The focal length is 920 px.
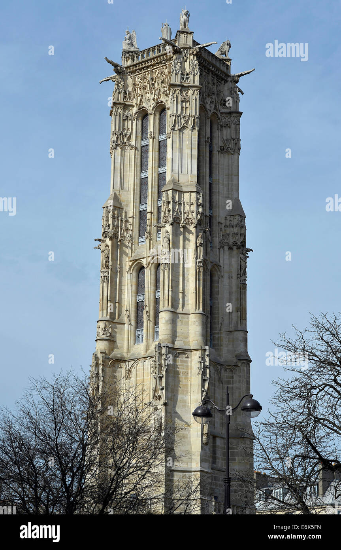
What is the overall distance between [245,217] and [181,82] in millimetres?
8503

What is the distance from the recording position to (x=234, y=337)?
5166 cm

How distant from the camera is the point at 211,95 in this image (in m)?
54.6

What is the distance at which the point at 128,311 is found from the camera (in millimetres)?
51969

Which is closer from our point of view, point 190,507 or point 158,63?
point 190,507

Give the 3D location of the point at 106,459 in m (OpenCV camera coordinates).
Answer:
(-2.16, 6.25, 31.33)

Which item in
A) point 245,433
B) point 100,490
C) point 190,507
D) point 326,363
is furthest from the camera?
point 245,433

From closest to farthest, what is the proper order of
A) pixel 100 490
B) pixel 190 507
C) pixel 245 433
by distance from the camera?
pixel 100 490, pixel 190 507, pixel 245 433

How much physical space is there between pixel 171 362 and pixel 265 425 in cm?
2440

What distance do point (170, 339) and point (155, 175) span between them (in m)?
10.6

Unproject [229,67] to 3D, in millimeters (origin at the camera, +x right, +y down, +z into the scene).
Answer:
(3598, -12689, 56438)

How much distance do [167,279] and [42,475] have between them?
22.1m

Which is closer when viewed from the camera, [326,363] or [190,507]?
[326,363]

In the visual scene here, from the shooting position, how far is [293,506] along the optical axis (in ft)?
72.7

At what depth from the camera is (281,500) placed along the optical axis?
882 inches

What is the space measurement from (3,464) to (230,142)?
31429mm

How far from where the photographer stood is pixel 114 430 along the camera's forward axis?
32.0 meters

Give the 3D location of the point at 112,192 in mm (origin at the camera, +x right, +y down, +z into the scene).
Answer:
(-3408, -4811, 54188)

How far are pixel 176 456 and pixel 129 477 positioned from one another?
716cm

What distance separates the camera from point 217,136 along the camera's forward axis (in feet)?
182

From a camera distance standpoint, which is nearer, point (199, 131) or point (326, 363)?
point (326, 363)

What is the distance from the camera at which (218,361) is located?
50812 mm

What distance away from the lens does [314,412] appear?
72.9 feet
